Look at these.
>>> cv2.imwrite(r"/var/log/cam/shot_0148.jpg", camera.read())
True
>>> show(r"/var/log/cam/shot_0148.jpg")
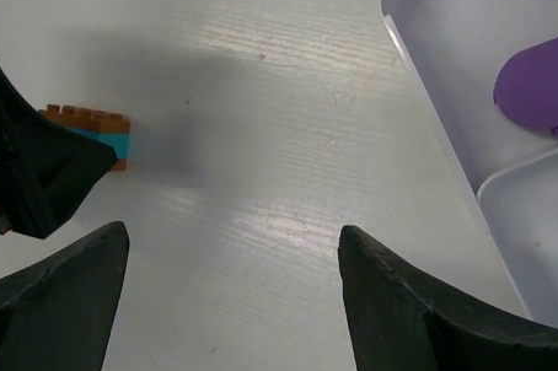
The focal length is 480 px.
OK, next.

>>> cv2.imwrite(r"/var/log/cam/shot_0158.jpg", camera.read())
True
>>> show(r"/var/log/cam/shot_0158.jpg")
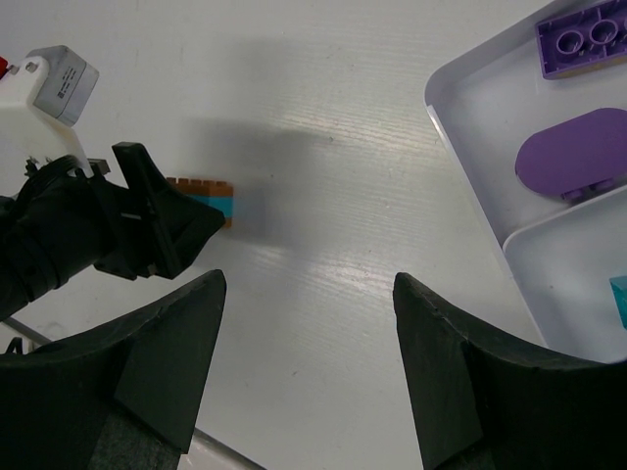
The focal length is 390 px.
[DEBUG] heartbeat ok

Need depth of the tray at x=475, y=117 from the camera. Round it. 0.26 metres
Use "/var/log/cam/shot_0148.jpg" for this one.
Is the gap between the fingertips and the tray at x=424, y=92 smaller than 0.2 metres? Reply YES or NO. YES
